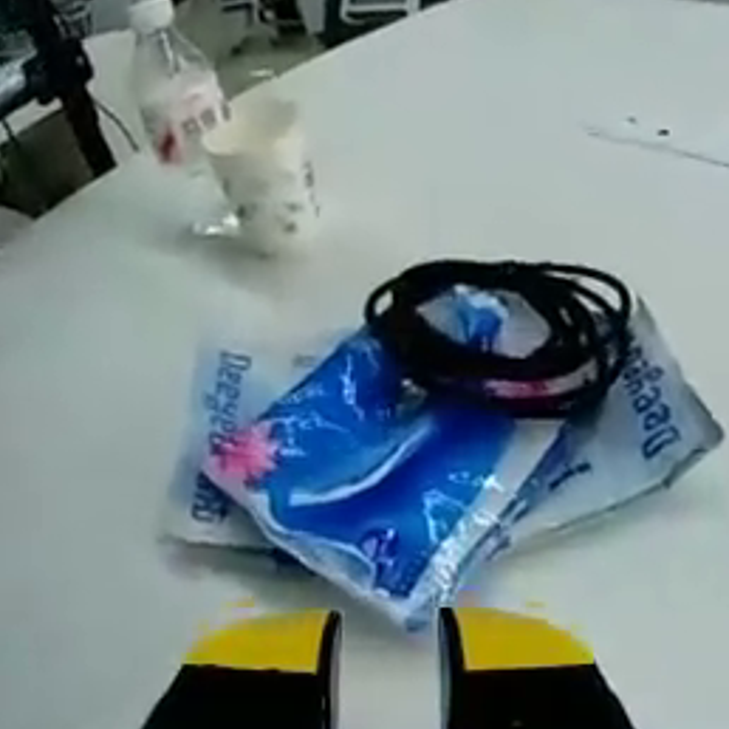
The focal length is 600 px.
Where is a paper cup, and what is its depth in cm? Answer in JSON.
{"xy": [261, 159], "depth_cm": 32.6}
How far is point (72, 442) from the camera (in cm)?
29.1
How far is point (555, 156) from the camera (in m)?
0.408
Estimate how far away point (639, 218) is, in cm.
33.2
